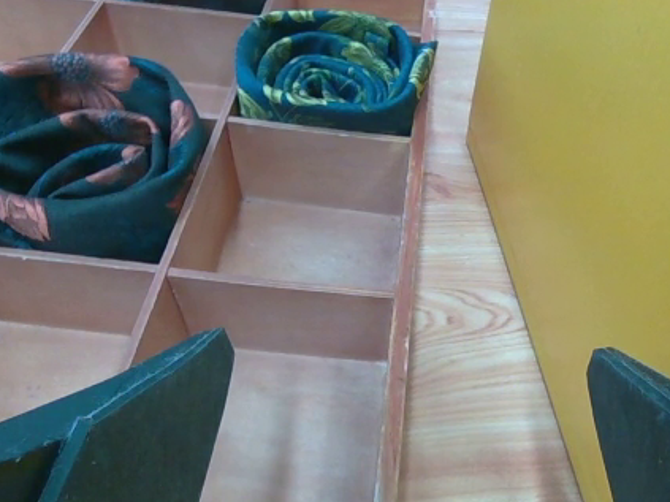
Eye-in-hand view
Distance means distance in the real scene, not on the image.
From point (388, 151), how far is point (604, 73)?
About 11.4 cm.
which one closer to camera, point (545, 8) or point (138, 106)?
Point (545, 8).
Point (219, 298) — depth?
About 23.5 cm.
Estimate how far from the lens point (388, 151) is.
About 27.8 cm.
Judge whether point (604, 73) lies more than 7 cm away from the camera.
Yep.
